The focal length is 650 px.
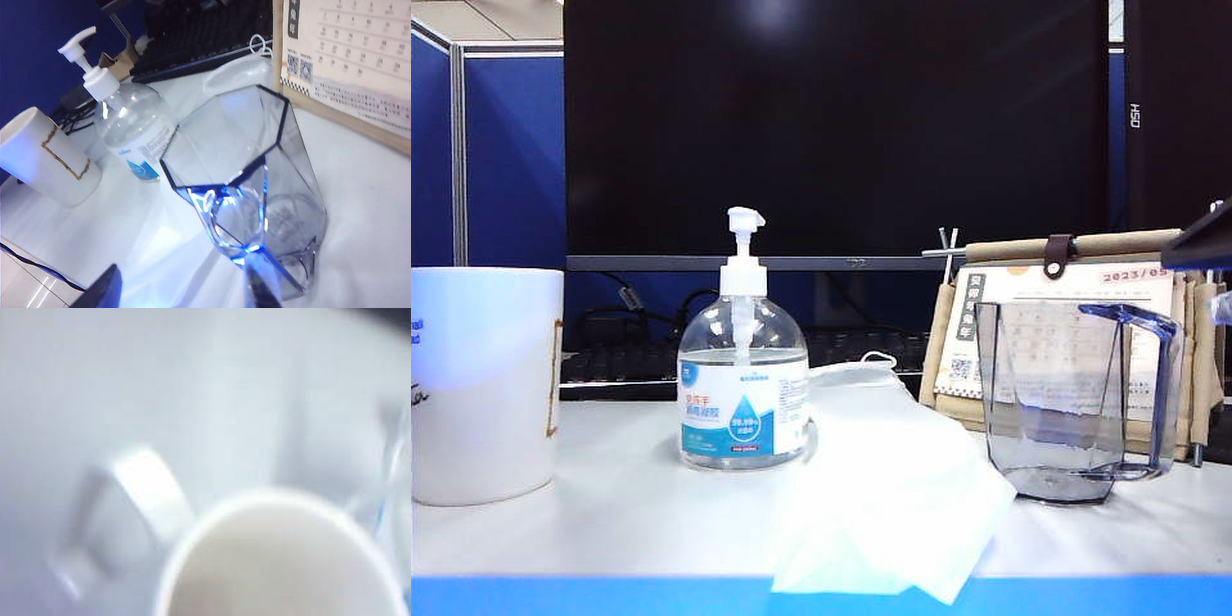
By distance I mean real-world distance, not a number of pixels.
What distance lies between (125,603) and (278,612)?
0.058m

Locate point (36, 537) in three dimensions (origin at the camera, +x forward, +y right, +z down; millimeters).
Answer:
(273, -67, 31)

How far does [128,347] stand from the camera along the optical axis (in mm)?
329

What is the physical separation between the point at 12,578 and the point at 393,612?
0.150 meters

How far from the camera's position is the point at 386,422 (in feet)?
1.327

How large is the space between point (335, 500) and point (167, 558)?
0.211 metres

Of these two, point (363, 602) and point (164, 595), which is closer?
point (164, 595)

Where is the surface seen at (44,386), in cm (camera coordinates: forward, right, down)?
(30.0, -7.0, -3.3)

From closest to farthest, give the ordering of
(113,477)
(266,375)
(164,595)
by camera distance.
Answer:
1. (164,595)
2. (113,477)
3. (266,375)

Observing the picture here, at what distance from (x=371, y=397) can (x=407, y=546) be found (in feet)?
0.455

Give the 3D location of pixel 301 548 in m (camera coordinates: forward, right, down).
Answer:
(0.195, 0.029, 0.026)

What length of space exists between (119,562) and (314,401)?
15.8cm

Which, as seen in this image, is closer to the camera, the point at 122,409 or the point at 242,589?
the point at 242,589

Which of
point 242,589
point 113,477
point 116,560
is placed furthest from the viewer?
point 116,560

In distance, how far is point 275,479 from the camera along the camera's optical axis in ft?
1.129

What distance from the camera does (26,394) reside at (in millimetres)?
294

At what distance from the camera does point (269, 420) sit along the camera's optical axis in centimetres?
35.7

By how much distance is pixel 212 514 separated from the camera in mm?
173

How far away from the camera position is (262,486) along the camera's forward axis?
0.339 metres

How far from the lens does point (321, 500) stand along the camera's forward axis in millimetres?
355

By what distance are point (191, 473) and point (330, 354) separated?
0.138 meters

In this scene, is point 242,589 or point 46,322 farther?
point 46,322

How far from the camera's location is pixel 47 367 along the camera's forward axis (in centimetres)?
30.4
